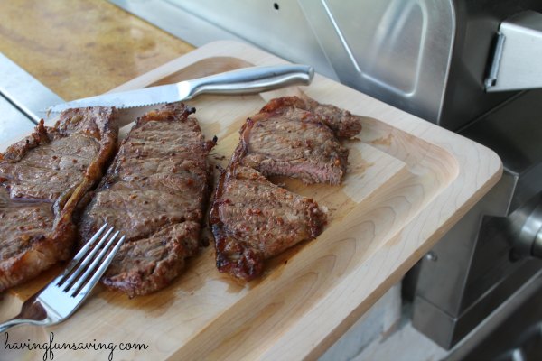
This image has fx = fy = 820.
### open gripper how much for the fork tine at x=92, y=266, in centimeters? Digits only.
0.4

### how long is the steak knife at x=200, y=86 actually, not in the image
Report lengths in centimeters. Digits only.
21.4

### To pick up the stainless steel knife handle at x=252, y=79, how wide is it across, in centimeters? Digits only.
2.0

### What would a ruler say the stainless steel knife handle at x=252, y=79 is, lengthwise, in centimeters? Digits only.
9.9

